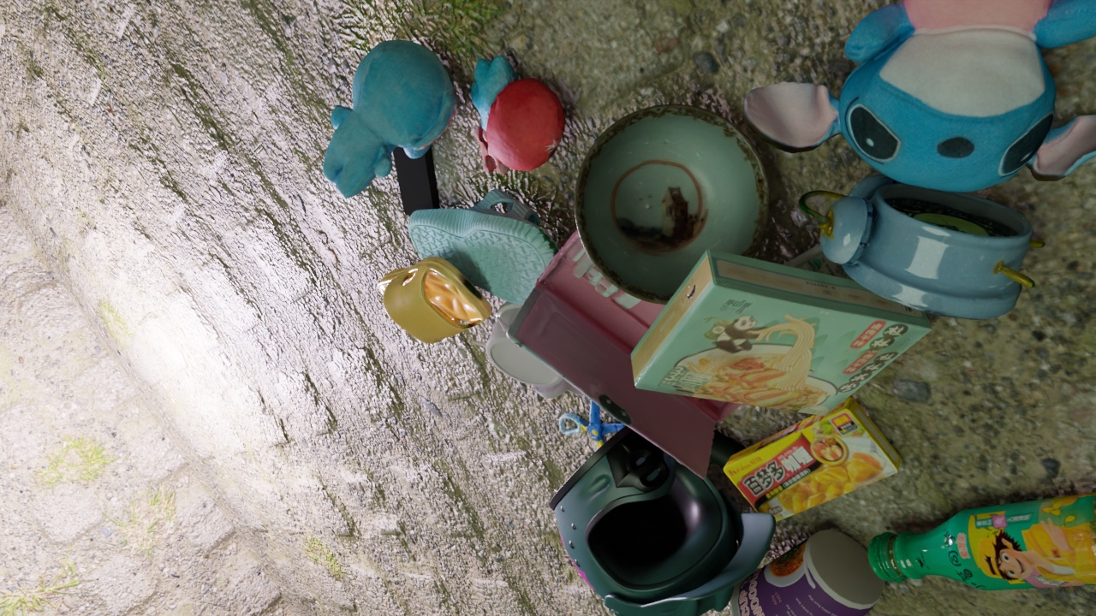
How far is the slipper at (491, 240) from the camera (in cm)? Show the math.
Opposite edges: (410, 214), (538, 279)
Real size across the line of sight ≈ 16.1 cm
Size in the image = √((538 − 410)² + (279 − 214)²) = 144 px
Focal length ≈ 790 px
Distance from the camera = focal length × real size / size in the image = 790 × 16.1 / 144 = 88.3 cm
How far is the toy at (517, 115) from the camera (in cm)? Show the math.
Opposite edges: (503, 55), (503, 174)
Real size across the line of sight ≈ 11.6 cm
Size in the image = 174 − 55 = 119 px
Distance from the camera = focal length × real size / size in the image = 790 × 11.6 / 119 = 77.0 cm
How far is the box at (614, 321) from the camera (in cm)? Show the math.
Opposite edges: (538, 278), (720, 422)
Real size across the line of sight ≈ 21.2 cm
Size in the image = √((720 − 538)² + (422 − 278)²) = 232 px
Distance from the camera = focal length × real size / size in the image = 790 × 21.2 / 232 = 72.2 cm
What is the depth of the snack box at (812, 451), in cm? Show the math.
Opposite edges: (743, 497), (881, 431)
Real size across the line of sight ≈ 14.7 cm
Size in the image = √((881 − 743)² + (497 − 431)²) = 153 px
Distance from the camera = focal length × real size / size in the image = 790 × 14.7 / 153 = 75.9 cm
